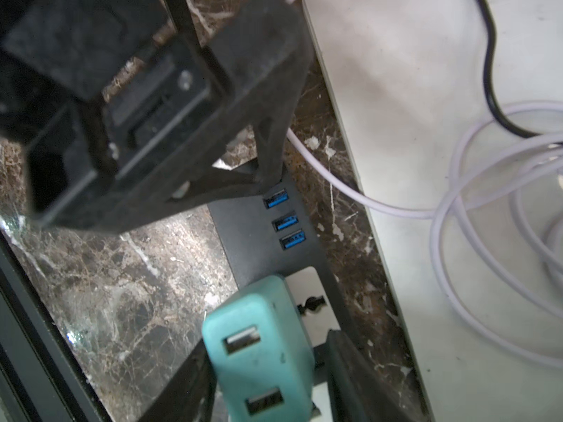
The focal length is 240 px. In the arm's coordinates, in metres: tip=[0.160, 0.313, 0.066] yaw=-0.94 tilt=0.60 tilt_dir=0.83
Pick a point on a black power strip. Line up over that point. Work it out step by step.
Black power strip: pixel (253, 234)
Where the gripper would land: (274, 344)
Gap right in the image ≈ -0.014 m
Gap up in the image ≈ 0.041 m
Image right, in the arm's axes = (cos(yaw), sin(yaw)) = (cos(-0.94), sin(-0.94)) = (0.590, -0.808)
Image up, in the arm's axes = (-sin(yaw), cos(yaw)) = (0.808, 0.590)
Move = gap right × image right + gap up × image up = -0.014 × (0.590, -0.808) + 0.041 × (0.808, 0.590) = (0.025, 0.036) m
New position = tip + move = (0.160, 0.313) + (0.025, 0.036) = (0.185, 0.349) m
Distance to move = √(0.025² + 0.036²) = 0.044 m
Lined up before the move (within 0.02 m)? 0.044 ≥ 0.02, so no
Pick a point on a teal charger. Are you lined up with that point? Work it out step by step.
Teal charger: pixel (257, 347)
Where the gripper would land: (274, 344)
Gap right in the image ≈ -0.002 m
Gap up in the image ≈ 0.008 m
Image right, in the arm's axes = (cos(yaw), sin(yaw)) = (cos(-0.94), sin(-0.94)) = (0.590, -0.808)
Image up, in the arm's axes = (-sin(yaw), cos(yaw)) = (0.808, 0.590)
Move = gap right × image right + gap up × image up = -0.002 × (0.590, -0.808) + 0.008 × (0.808, 0.590) = (0.005, 0.006) m
New position = tip + move = (0.160, 0.313) + (0.005, 0.006) = (0.165, 0.319) m
Distance to move = √(0.005² + 0.006²) = 0.008 m
Lined up (within 0.02 m)? 0.008 < 0.02, so yes
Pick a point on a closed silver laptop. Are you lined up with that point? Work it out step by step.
Closed silver laptop: pixel (412, 109)
Where the gripper would land: (274, 344)
Gap right in the image ≈ 0.074 m
Gap up in the image ≈ 0.108 m
Image right, in the arm's axes = (cos(yaw), sin(yaw)) = (cos(-0.94), sin(-0.94)) = (0.590, -0.808)
Image up, in the arm's axes = (-sin(yaw), cos(yaw)) = (0.808, 0.590)
Move = gap right × image right + gap up × image up = 0.074 × (0.590, -0.808) + 0.108 × (0.808, 0.590) = (0.131, 0.004) m
New position = tip + move = (0.160, 0.313) + (0.131, 0.004) = (0.291, 0.317) m
Distance to move = √(0.131² + 0.004²) = 0.131 m
Lined up (within 0.02 m)? 0.131 ≥ 0.02, so no
